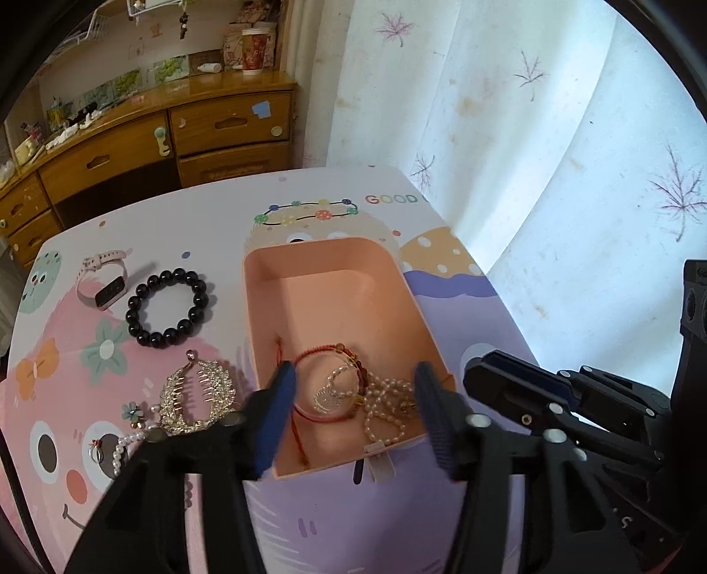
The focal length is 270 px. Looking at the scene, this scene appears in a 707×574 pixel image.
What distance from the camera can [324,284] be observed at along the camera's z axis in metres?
0.263

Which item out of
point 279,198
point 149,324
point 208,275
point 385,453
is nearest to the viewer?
point 385,453

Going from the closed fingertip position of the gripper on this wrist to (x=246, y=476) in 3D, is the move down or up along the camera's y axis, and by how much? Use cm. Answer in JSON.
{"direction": "down", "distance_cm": 1.7}

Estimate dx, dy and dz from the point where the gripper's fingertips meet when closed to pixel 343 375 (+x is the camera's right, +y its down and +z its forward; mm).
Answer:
(-6, 26, 83)

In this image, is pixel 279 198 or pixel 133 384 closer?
pixel 133 384

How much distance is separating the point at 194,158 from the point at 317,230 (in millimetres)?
583

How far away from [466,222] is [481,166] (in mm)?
81

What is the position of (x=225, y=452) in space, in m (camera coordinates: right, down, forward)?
(-0.035, 0.042, 0.061)

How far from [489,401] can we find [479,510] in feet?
0.272

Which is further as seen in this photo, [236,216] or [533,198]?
[236,216]

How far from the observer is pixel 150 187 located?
0.591 m

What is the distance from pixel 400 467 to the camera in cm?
18.0

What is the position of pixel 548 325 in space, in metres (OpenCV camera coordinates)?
(0.209, 0.027, 0.235)

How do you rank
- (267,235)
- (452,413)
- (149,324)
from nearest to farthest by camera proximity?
1. (452,413)
2. (149,324)
3. (267,235)

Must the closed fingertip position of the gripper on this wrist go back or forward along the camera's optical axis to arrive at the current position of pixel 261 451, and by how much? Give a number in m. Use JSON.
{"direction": "back", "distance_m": 0.060}

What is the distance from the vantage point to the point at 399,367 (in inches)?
8.88

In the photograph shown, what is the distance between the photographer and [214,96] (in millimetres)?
470

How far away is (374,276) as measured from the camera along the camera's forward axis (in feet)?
0.869

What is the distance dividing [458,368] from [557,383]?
142mm

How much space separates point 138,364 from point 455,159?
0.417m

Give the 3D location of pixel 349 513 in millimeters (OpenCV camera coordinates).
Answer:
(-1, 156, 154)

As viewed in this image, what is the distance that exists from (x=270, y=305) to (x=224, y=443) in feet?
0.584

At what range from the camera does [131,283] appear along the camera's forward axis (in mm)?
226

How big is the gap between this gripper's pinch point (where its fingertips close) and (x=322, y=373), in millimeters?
89

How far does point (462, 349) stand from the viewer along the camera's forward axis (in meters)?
0.248

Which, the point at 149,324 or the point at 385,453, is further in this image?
the point at 149,324

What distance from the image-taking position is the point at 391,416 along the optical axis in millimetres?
198
